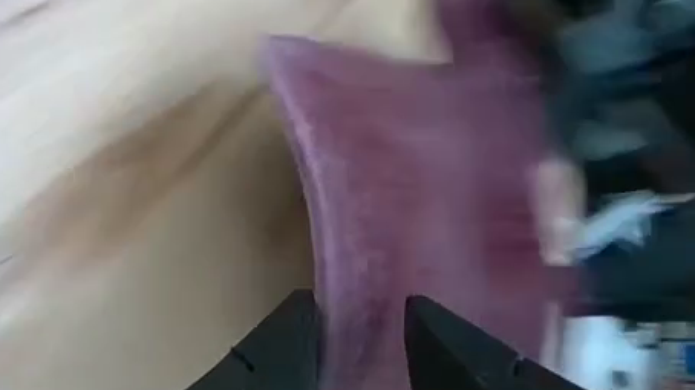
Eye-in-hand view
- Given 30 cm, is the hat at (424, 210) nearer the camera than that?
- yep
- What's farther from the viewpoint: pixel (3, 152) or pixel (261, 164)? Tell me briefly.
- Pixel (261, 164) is farther.
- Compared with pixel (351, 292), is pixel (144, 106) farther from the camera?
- yep
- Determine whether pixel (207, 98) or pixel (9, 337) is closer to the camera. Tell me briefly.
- Pixel (9, 337) is closer to the camera.
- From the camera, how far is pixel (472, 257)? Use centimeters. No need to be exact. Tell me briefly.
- Close to 15 cm.
